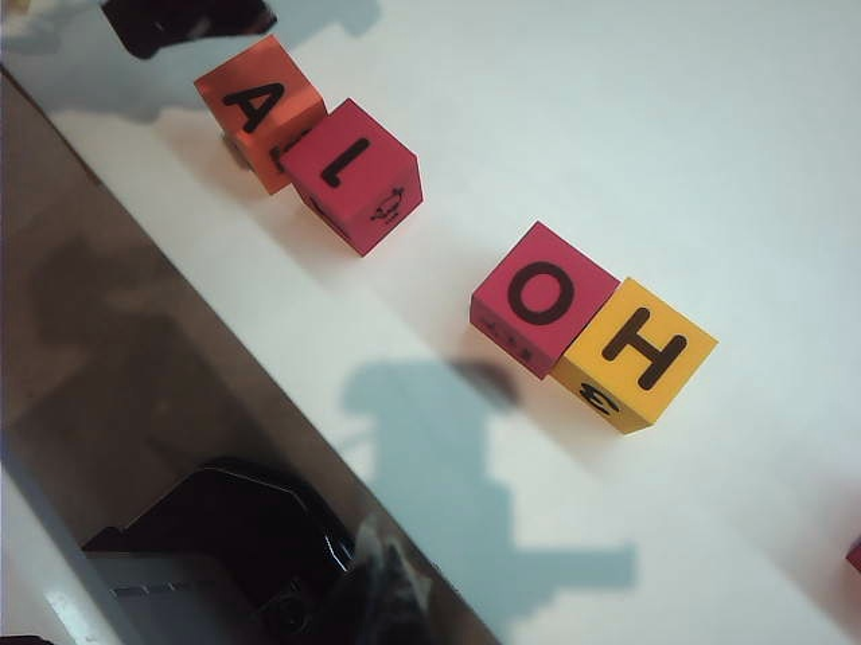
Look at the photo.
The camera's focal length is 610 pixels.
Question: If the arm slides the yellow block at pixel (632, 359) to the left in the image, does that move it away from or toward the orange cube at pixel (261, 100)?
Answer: toward

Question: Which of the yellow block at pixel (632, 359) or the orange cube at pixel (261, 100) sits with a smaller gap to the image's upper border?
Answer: the orange cube

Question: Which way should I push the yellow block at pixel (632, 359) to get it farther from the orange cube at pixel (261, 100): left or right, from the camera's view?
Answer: right

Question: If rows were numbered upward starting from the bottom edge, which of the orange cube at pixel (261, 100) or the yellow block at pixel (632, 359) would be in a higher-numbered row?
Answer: the orange cube

